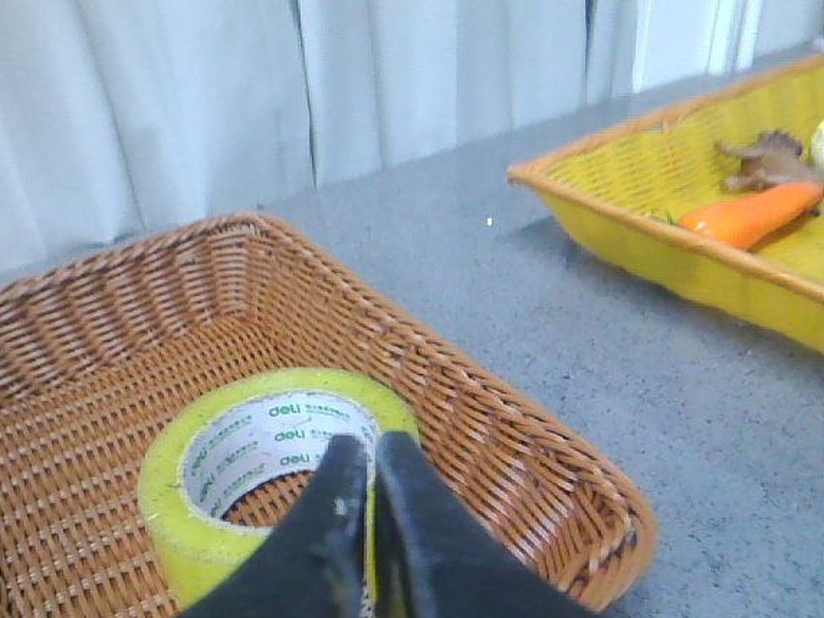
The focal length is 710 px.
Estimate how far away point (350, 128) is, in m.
0.661
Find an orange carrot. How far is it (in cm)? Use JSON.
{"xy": [739, 222], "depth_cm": 45.3}
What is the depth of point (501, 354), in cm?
43.0
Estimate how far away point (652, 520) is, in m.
0.236
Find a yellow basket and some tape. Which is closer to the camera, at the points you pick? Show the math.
Yellow basket: pixel (614, 186), depth ≈ 52.6 cm
Tape: pixel (263, 427), depth ≈ 31.7 cm
Depths: 31.7 < 52.6
Answer: tape
